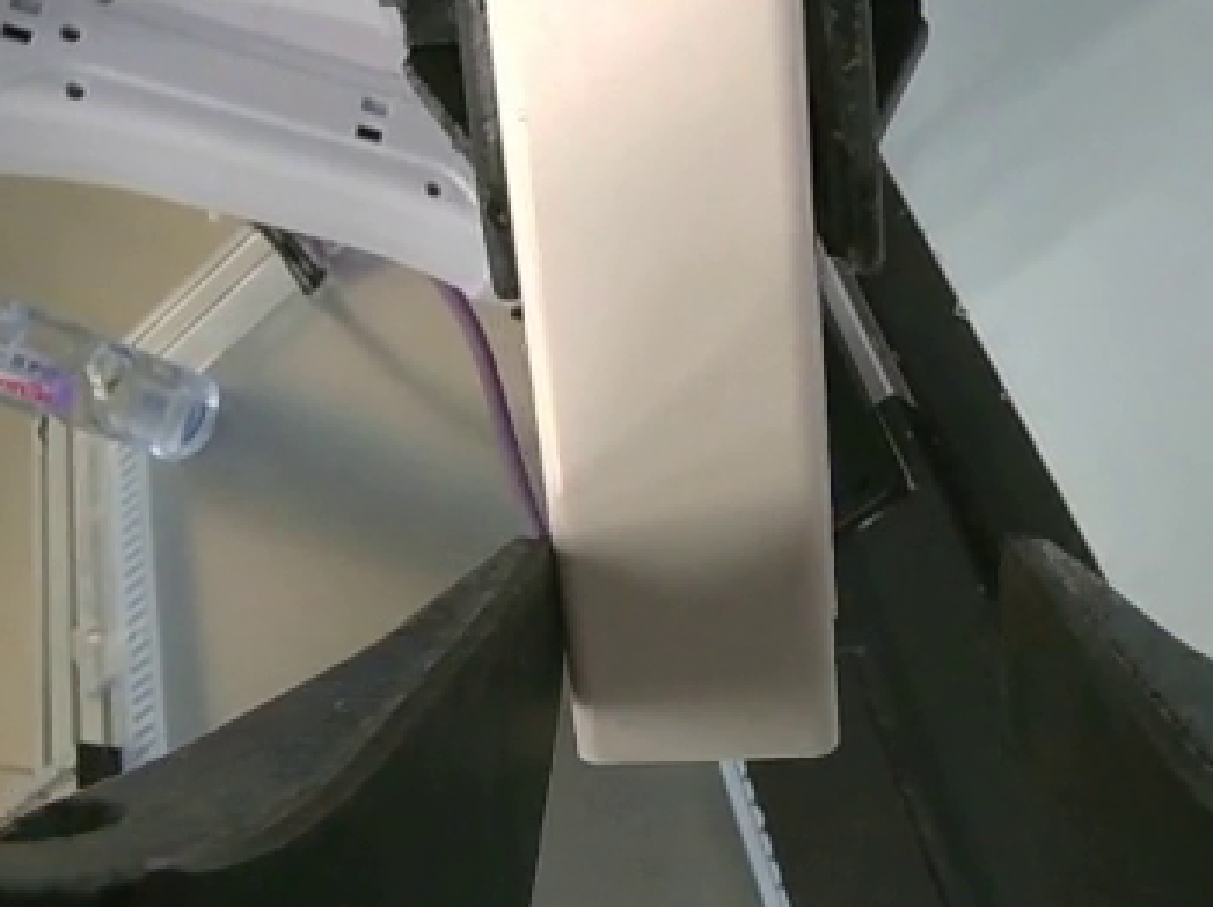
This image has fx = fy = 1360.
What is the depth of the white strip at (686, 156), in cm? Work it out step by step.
Real span: about 2.8 cm
Edge pixels: (507, 167), (809, 150)
Span in pixels = sqrt((809 - 507)^2 + (167 - 150)^2) = 302 px
Distance from the camera = focal length * real span / span in pixels = 1360 * 2.8 / 302 = 12.6 cm
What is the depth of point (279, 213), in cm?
44.0
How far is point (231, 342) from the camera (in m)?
0.851
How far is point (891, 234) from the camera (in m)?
0.588
